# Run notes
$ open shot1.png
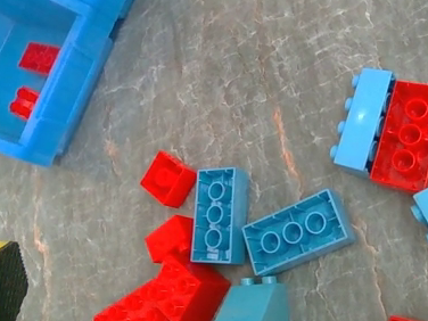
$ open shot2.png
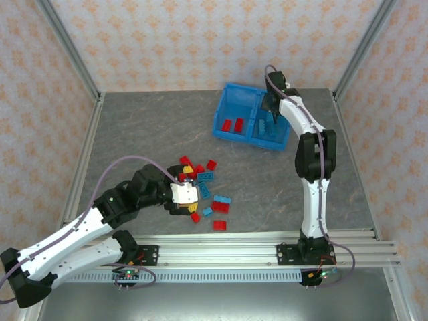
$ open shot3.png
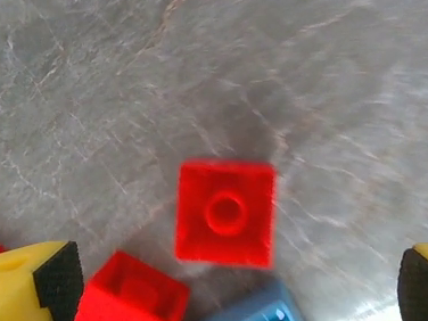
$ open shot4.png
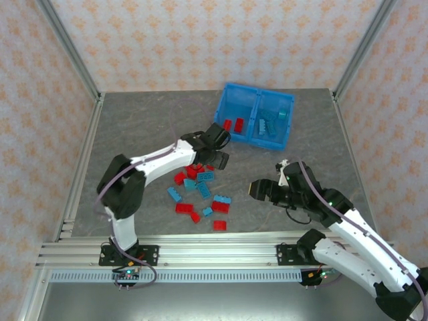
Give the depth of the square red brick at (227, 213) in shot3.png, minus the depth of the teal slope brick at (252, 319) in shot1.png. -4.2 inches
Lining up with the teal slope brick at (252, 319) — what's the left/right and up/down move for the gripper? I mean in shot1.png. 0.3 inches to the right and 6.0 inches down
